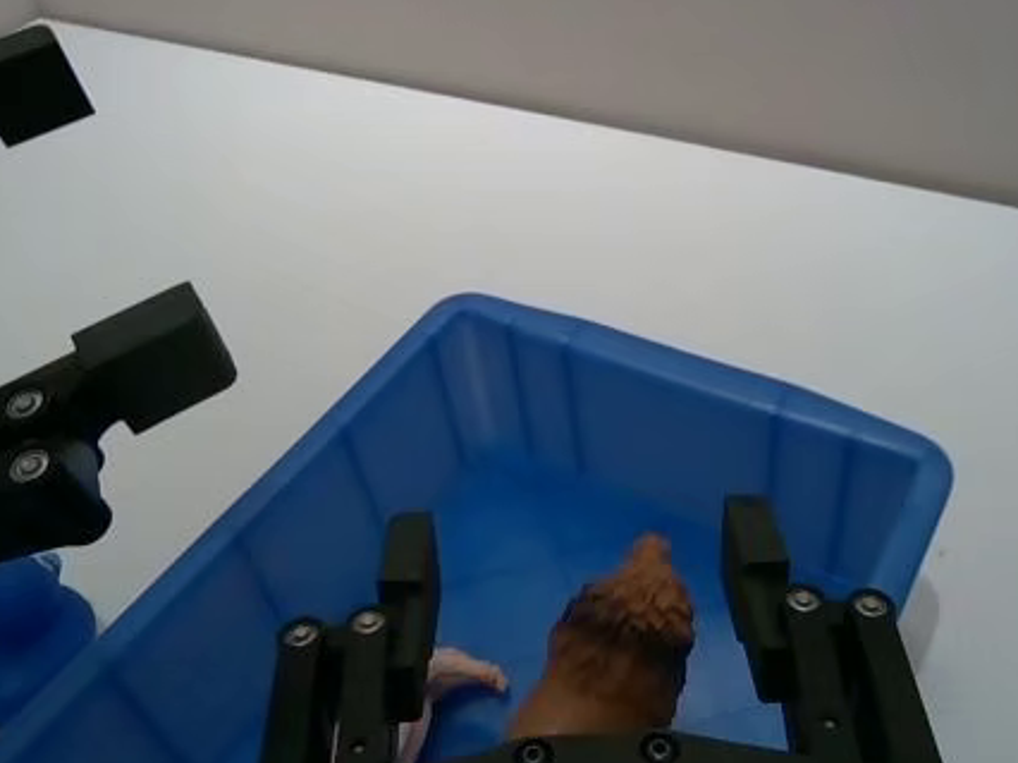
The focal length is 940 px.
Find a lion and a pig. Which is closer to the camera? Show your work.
Lion: pixel (617, 644), depth ~ 19.8 cm
Pig: pixel (460, 675), depth ~ 28.6 cm
Compare the depths: 19.8 < 28.6
Closer: lion
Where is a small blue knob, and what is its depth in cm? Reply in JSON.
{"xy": [22, 630], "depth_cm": 29.6}
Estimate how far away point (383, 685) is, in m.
0.140
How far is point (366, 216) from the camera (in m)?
0.511
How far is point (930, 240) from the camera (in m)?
0.443
